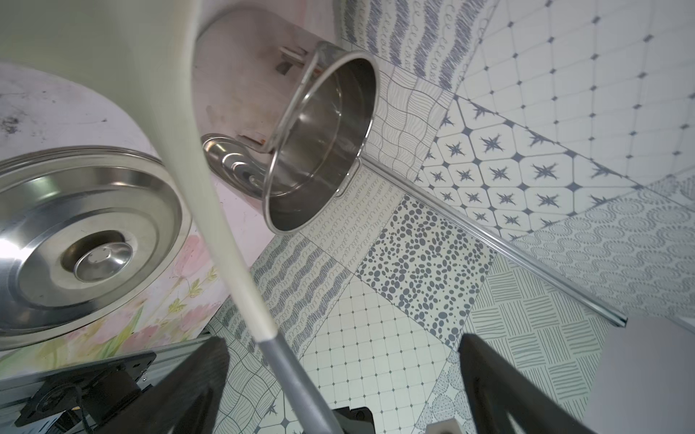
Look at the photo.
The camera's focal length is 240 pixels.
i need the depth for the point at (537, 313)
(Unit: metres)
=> Around 0.717 metres.
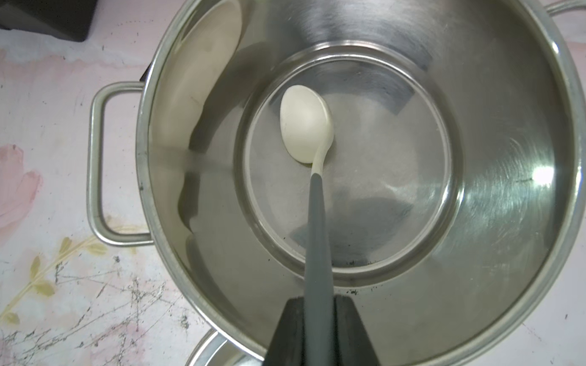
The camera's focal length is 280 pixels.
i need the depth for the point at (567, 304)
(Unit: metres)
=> Around 0.286 metres.
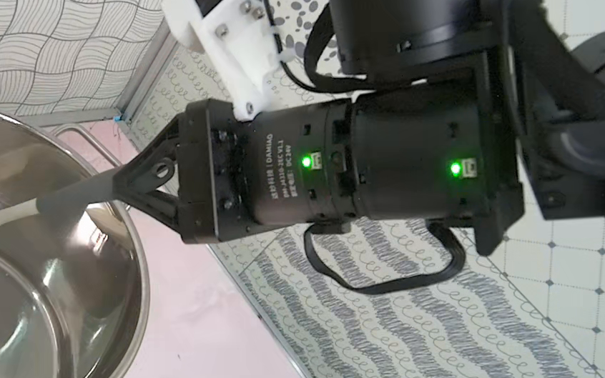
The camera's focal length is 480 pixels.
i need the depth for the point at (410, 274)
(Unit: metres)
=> Around 0.689 metres.
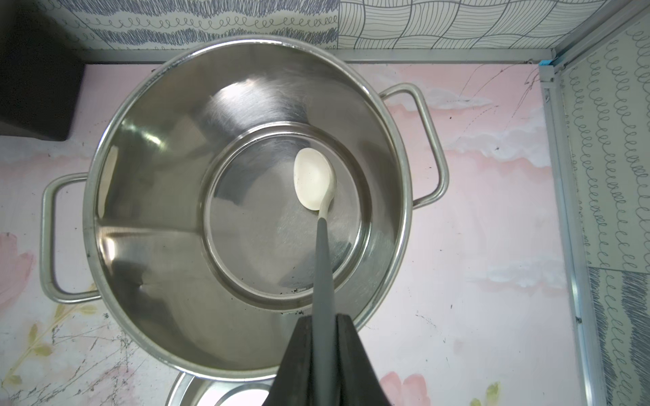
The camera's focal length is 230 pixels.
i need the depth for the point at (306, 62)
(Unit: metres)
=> Around 0.215 metres.
